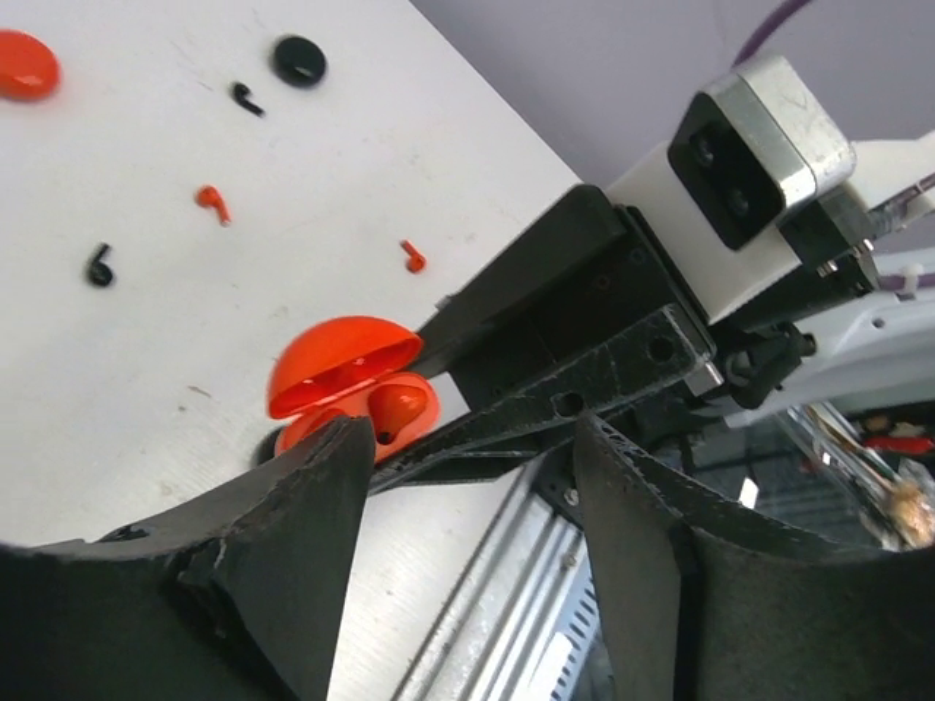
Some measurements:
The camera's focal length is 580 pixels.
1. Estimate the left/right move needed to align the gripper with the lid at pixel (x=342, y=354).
left: 3.4 centimeters
